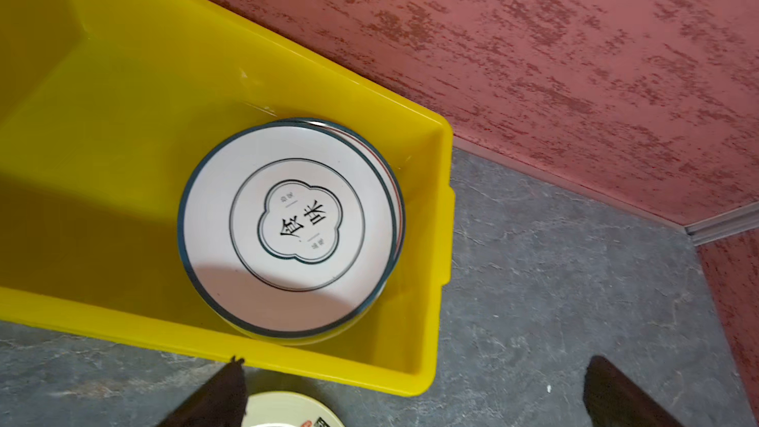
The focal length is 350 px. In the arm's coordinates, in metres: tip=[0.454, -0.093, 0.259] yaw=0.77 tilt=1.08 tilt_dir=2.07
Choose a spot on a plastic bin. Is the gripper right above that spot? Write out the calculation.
Plastic bin: at (88, 37)
Where the gripper would land: (279, 399)
Gap right in the image ≈ -0.221 m
Gap up in the image ≈ 0.270 m
Image right, in the arm's axes = (cos(yaw), sin(yaw)) = (cos(0.77), sin(0.77)) = (0.718, 0.696)
Image up, in the arm's axes = (-sin(yaw), cos(yaw)) = (-0.696, 0.718)
Move = gap right × image right + gap up × image up = -0.221 × (0.718, 0.696) + 0.270 × (-0.696, 0.718) = (-0.347, 0.040) m
Target = tip + move = (0.454, -0.093) + (-0.347, 0.040) = (0.107, -0.053) m
Length of the move = √((-0.347)² + 0.040²) = 0.349 m
Lined up (within 0.02 m)? 0.349 ≥ 0.02, so no
